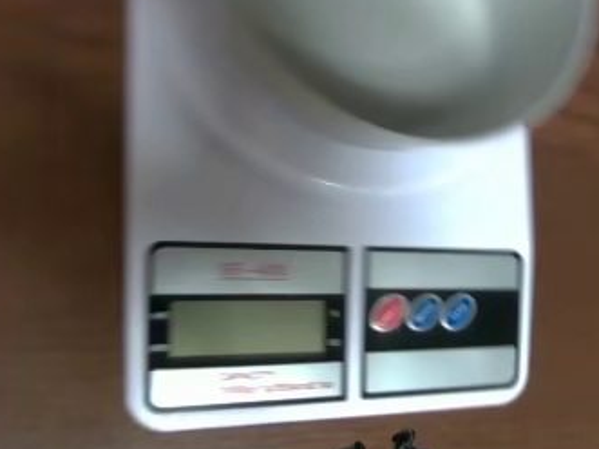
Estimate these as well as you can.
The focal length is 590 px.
Can I get the width of the grey display (m)? A rough figure will do.

0.02 m

What is the length of the grey display at its widest or tallest, whichever is longer (m)? A rough figure will do.

0.05 m

what is distance of the white rectangular digital scale to the camera
A: 0.39 m
B: 0.21 m

B

Give me the range from the camera to the grey display.
A: 0.20 m
B: 0.13 m

A

